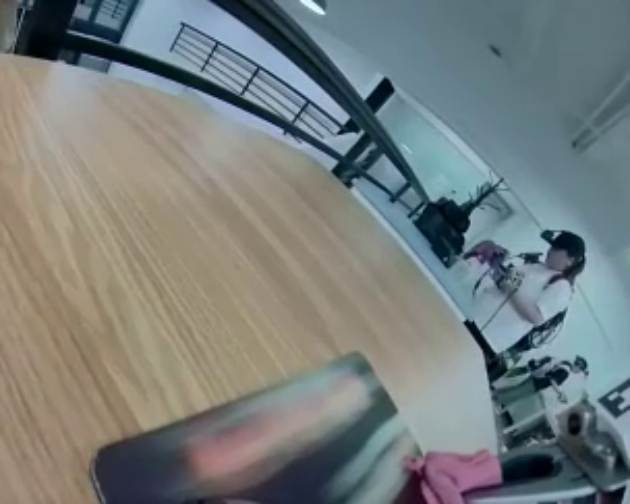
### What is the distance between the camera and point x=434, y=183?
566.3 centimeters.

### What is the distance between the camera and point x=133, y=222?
17.4 centimeters.

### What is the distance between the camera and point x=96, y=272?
12.4 centimeters.

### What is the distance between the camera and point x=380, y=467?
18.0 centimeters.

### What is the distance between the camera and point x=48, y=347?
8.1 centimeters.

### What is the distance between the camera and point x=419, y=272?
91.2 centimeters.

